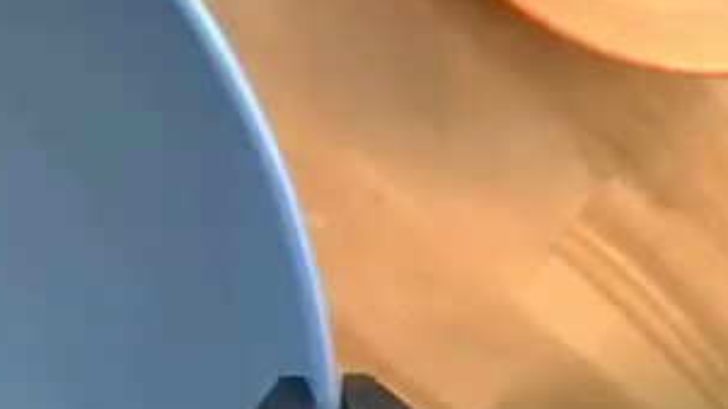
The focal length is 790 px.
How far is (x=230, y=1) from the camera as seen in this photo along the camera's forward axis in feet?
0.630

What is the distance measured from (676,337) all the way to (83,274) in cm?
18.0

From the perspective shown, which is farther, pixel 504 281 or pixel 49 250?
pixel 504 281

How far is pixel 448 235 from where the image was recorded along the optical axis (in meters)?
0.217

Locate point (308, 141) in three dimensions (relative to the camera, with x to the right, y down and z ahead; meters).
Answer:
(-0.015, -0.016, 0.202)

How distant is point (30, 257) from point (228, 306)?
1.67 inches

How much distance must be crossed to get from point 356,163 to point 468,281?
0.151 feet

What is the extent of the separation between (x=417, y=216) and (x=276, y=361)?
10.4cm

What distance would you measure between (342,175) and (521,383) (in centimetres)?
8.2

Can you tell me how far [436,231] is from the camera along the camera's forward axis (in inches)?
8.50

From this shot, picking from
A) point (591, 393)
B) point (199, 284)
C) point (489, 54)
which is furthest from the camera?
point (591, 393)

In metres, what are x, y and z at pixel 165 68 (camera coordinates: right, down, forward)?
(-0.030, -0.021, 0.119)

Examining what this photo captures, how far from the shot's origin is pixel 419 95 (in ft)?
0.686

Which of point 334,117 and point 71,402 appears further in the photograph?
point 334,117

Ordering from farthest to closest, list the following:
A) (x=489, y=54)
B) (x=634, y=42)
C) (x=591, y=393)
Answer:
1. (x=591, y=393)
2. (x=489, y=54)
3. (x=634, y=42)

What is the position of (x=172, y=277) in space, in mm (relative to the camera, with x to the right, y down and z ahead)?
(-31, 12, 124)

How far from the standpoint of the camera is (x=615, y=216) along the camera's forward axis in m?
0.230

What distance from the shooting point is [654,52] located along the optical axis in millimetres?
192

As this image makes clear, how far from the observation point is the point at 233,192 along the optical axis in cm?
11.7

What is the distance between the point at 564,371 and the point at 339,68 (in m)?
0.109

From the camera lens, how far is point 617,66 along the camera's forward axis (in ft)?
0.733

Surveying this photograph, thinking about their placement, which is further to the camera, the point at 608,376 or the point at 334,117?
the point at 608,376

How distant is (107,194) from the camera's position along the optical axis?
0.127 metres
